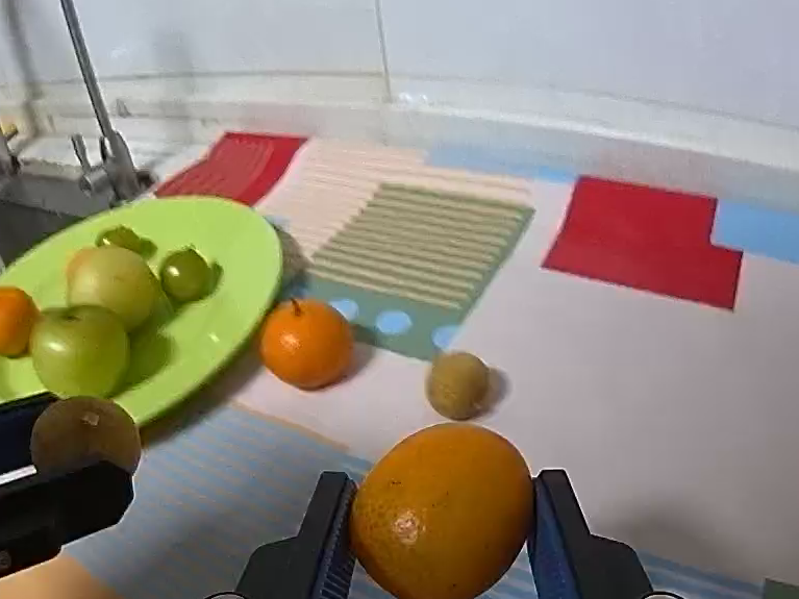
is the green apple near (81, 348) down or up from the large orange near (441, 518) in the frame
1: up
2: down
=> 1
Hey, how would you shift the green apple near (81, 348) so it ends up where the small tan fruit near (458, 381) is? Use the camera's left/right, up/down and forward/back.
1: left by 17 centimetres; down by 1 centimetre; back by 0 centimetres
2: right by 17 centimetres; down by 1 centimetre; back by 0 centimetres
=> 2
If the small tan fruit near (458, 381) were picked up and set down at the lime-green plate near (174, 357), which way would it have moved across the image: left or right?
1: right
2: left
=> 2
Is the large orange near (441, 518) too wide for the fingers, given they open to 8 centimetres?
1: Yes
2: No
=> 2
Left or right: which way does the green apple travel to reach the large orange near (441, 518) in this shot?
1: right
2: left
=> 1
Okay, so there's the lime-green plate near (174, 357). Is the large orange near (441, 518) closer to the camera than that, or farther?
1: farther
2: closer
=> 2
